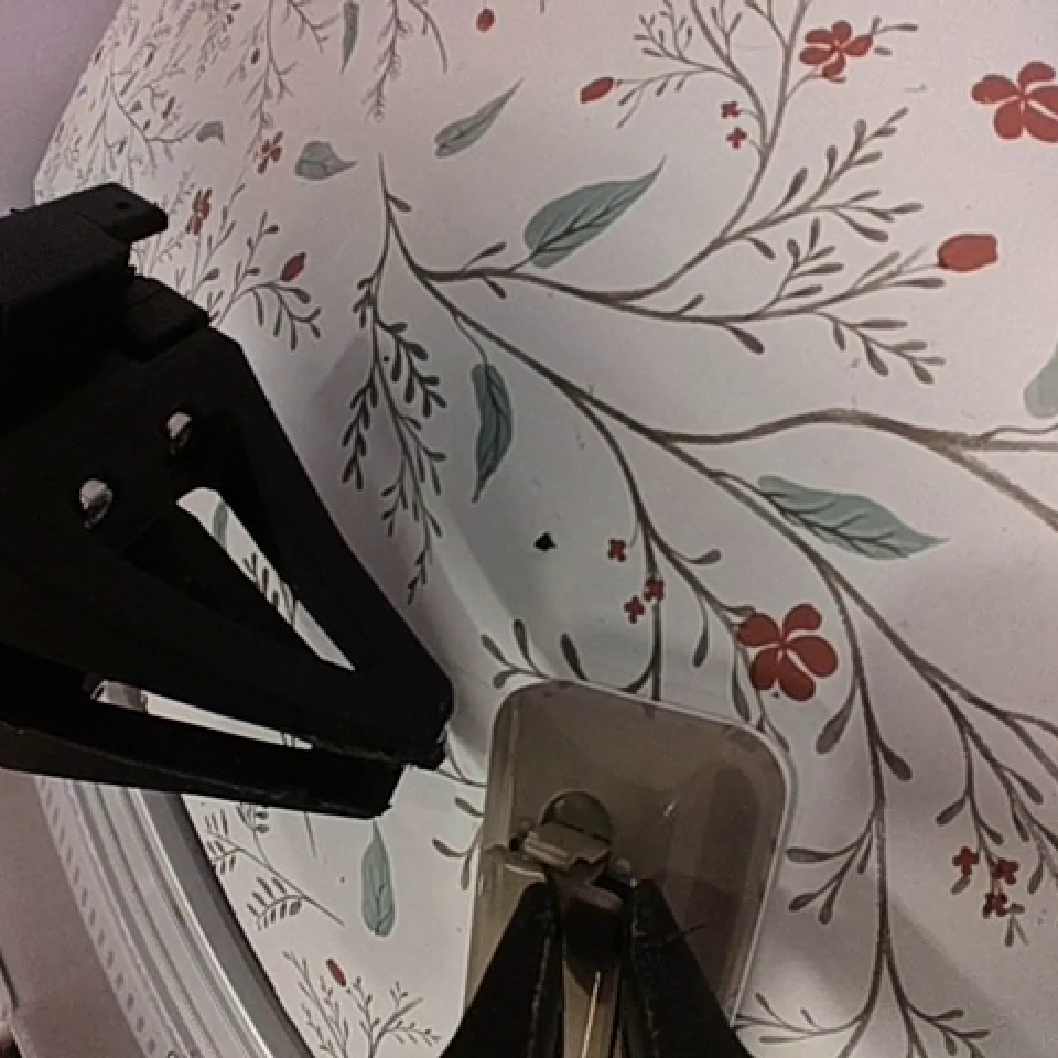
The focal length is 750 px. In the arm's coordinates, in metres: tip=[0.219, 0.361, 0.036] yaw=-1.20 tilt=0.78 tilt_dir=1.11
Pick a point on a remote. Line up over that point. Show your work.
Remote: pixel (730, 761)
Going straight down, the gripper lands at: (588, 908)
Error right in the picture: about 0.014 m
Error up in the picture: about 0.019 m
Picture right, in the arm's axes = (cos(yaw), sin(yaw)) = (cos(-1.20), sin(-1.20)) = (0.362, -0.932)
Picture up, in the arm's axes = (-sin(yaw), cos(yaw)) = (0.932, 0.362)
Move = error right * picture right + error up * picture up = 0.014 * (0.362, -0.932) + 0.019 * (0.932, 0.362) = (0.023, -0.006) m
New position = tip + move = (0.219, 0.361) + (0.023, -0.006) = (0.242, 0.355) m
Length of the move = sqrt(0.023^2 + (-0.006)^2) = 0.024 m
Lined up to begin with (within 0.02 m)? 0.024 >= 0.02, so no
